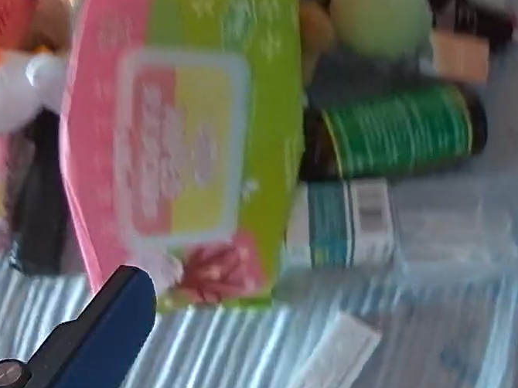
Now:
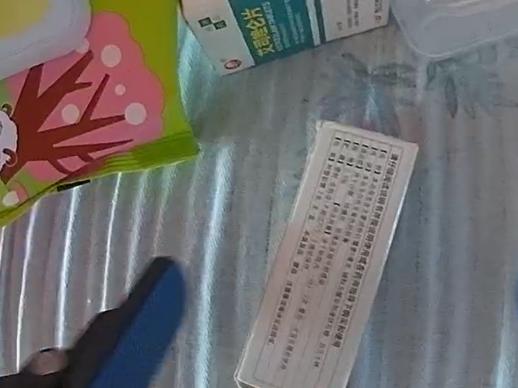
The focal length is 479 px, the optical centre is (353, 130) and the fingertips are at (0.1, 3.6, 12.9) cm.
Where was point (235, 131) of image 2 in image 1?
[293, 300]
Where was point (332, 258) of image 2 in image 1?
[327, 377]
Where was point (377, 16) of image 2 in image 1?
[382, 260]
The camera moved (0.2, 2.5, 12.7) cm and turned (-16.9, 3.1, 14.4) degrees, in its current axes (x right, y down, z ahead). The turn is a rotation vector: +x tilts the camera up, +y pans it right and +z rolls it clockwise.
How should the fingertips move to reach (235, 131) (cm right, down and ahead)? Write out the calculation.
Same point in image 1: (293, 300)
Lens distortion: small
Without the rotation = (293, 300) rotated by (16.9, -3.1, -14.4) degrees = (296, 166)
Disparity in x = 296 - 235 = 61 px
Pixels from centre = 296 - 353 = -57 px
Depth = (focal length · move right - pixels from centre · move ahead) / disparity = (479 · 0.2 - (-57) · 12.7) / 61 = (95.8 - (-723.9)) / 61 = 819.7 / 61 = 13.4 cm
Right of the camera = (x - centre x) · depth / focal length = (235 - 353) · 13.4 / 479 = -3.3 cm
Down from the camera = (y - centre y) · depth / focal length = (131 - 130) · 13.4 / 479 = 0.0 cm
Offset = (right, down, depth) - fingertips = (-3.3, 0.0, 13.4) - (0.1, 3.6, 12.9) = (-3.4, -3.6, 0.5) cm
If I closed now, would that point be between the fingertips? no
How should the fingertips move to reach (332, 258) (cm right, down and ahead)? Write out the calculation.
Same point in image 1: (327, 377)
Lens distortion: too large to triangulate
Estimated depth ≈ 11.1 cm
Right of the camera = (x - centre x) · depth / focal length = (332 - 353) · 11.1 / 479 = -0.5 cm
Down from the camera = (y - centre y) · depth / focal length = (258 - 130) · 11.1 / 479 = 3.0 cm
Offset = (right, down, depth) - fingertips = (-0.5, 3.0, 11.1) - (0.1, 3.6, 12.9) = (-0.6, -0.6, -1.8) cm
If I closed now, would that point be between the fingertips? maybe
